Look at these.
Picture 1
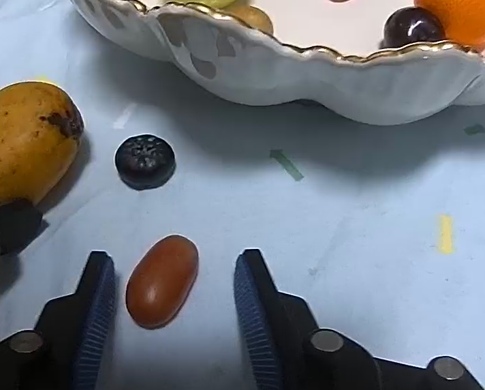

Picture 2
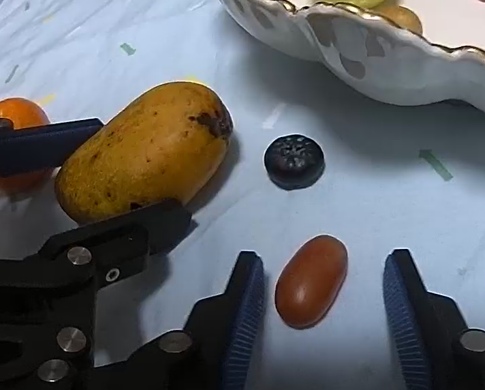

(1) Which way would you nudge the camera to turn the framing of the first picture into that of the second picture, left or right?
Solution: Left.
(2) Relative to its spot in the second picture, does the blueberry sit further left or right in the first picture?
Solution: Left.
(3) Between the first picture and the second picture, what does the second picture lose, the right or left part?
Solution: Right.
